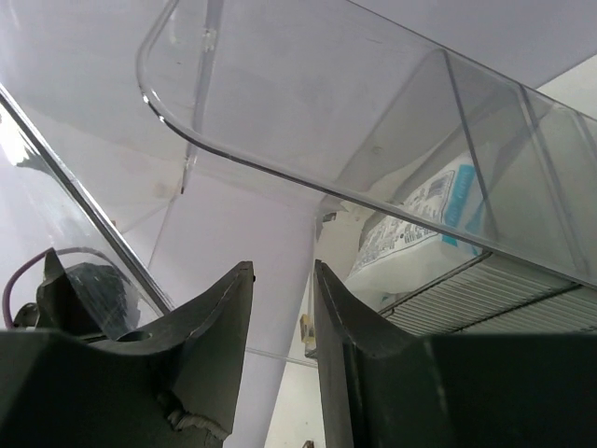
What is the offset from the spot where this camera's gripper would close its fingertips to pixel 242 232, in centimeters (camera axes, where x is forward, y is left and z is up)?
(85.5, 14.9, 0.8)

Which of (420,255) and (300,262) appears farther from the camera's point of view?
(300,262)

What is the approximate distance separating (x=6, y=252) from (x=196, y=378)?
1.01 meters

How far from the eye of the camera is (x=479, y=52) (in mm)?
405

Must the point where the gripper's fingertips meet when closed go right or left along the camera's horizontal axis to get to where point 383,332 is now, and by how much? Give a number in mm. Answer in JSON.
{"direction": "right", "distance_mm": 25}

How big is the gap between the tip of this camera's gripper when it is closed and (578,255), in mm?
137

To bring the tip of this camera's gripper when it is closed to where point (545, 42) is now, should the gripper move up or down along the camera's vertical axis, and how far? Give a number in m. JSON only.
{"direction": "up", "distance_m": 0.202}

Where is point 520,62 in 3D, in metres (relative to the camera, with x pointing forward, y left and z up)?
(0.387, -0.237, 0.180)

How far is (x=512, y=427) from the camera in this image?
29 millimetres

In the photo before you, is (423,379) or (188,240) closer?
(423,379)

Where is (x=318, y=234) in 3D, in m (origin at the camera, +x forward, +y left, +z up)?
(1.051, -0.057, -0.015)

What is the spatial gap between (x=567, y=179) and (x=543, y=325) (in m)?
0.08

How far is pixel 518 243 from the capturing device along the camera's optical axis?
0.17 meters

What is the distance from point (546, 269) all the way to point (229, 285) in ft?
0.45

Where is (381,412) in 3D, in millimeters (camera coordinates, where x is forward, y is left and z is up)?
(50, -11, -25)

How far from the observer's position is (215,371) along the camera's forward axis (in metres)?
0.08

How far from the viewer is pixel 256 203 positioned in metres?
1.03

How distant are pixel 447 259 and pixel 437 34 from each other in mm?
329

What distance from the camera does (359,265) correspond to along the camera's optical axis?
0.918ft

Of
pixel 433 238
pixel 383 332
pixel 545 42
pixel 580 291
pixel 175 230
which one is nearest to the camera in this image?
pixel 383 332

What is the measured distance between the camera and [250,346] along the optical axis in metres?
0.96

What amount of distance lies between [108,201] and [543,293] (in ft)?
3.14

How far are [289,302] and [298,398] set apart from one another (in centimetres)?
27.1

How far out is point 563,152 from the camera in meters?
0.22

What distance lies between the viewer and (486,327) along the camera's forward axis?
0.743 ft

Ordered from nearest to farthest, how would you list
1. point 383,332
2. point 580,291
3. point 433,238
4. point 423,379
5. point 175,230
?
point 423,379 < point 383,332 < point 580,291 < point 433,238 < point 175,230
